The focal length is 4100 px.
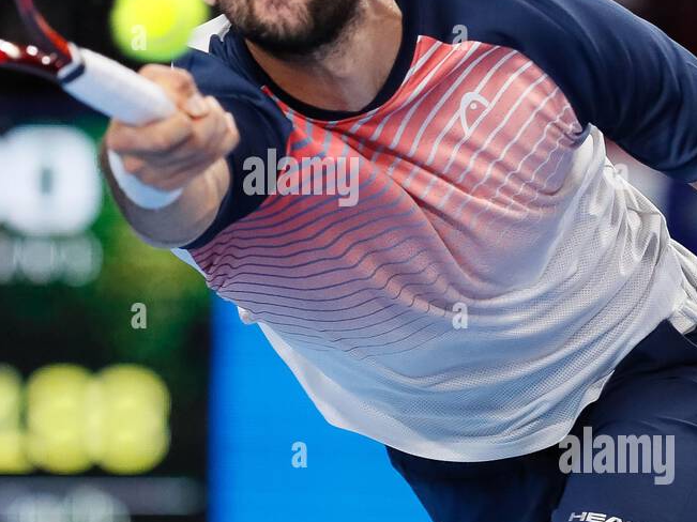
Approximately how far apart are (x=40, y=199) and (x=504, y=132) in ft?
15.8

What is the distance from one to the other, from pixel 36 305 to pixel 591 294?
15.5 ft

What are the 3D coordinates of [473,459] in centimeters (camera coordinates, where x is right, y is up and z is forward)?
(24, -38, 783)

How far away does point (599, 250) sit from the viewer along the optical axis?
302 inches

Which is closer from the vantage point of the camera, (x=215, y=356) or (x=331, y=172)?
(x=331, y=172)

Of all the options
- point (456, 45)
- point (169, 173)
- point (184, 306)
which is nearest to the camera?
point (169, 173)

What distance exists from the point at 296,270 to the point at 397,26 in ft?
1.58

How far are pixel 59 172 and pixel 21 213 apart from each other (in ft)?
0.53

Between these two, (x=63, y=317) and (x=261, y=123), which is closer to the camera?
(x=261, y=123)

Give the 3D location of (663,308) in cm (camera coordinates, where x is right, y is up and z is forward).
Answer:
(60, -9, 777)

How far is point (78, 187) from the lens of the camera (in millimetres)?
12022

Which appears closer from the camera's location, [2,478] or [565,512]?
[565,512]

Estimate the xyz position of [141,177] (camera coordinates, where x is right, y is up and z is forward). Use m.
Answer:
(-0.31, 0.13, 6.16)

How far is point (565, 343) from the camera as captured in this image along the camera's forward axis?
766 cm

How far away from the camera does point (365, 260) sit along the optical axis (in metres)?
7.36

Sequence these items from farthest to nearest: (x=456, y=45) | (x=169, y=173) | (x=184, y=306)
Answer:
(x=184, y=306) > (x=456, y=45) > (x=169, y=173)

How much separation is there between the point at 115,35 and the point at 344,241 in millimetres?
4889

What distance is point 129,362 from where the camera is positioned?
481 inches

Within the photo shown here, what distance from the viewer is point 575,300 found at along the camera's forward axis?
762 cm

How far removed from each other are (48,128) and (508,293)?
4.69 meters

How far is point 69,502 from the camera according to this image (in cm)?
1219

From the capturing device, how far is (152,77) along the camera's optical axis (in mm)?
6100

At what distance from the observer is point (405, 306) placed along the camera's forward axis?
291 inches
